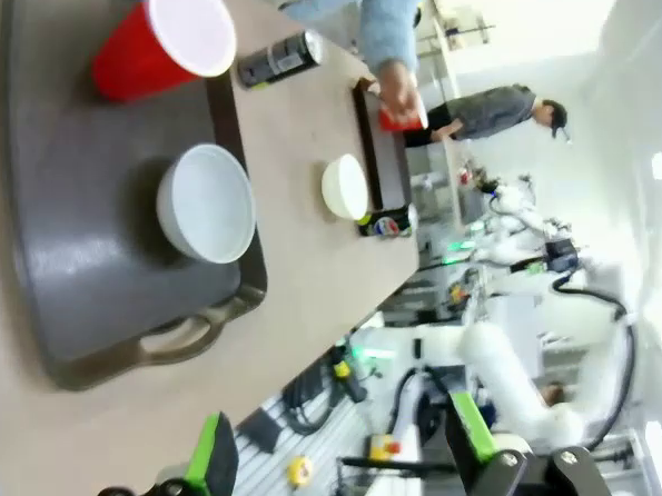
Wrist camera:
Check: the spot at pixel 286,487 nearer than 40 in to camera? yes
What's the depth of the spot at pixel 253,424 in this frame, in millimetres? I'd say 639 mm.
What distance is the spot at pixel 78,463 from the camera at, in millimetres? Roughly 242 mm from the viewpoint.
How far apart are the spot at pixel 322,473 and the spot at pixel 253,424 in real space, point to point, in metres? Just about 0.333 m.
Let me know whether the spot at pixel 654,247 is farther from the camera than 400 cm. no
